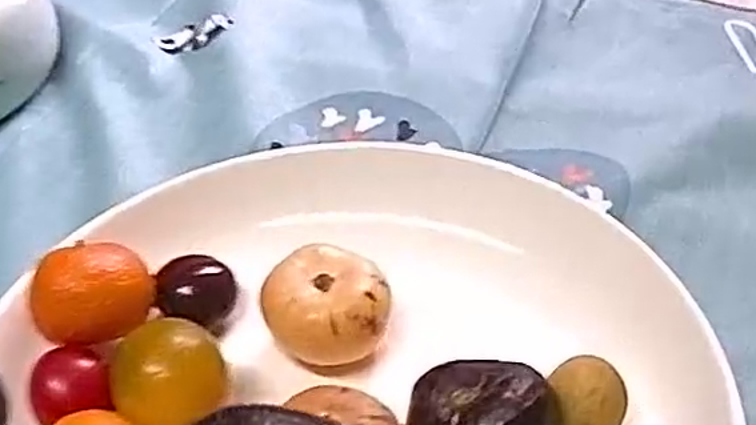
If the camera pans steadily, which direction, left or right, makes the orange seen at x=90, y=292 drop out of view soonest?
Right.
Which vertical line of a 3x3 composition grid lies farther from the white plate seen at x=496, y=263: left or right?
Left.
